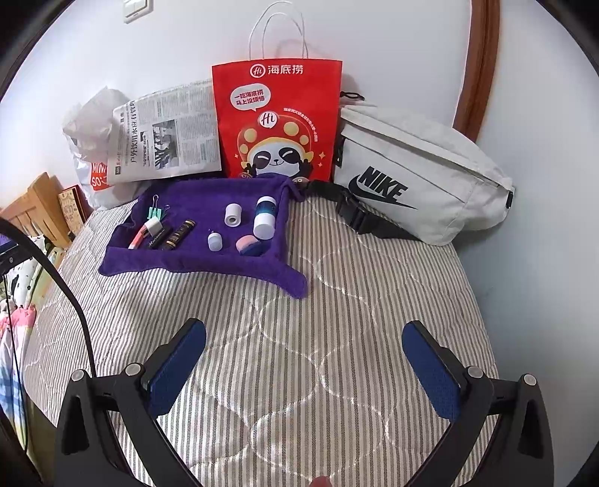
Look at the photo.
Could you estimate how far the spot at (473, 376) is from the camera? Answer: About 5.9 cm from the camera.
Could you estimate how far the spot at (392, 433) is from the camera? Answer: About 19.1 cm from the camera.
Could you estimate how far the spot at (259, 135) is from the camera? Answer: About 39.1 cm from the camera.
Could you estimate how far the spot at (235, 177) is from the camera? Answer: About 45.7 cm from the camera.
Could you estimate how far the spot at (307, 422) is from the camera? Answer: About 20.6 cm from the camera.
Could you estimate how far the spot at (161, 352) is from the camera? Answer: About 7.4 cm from the camera.
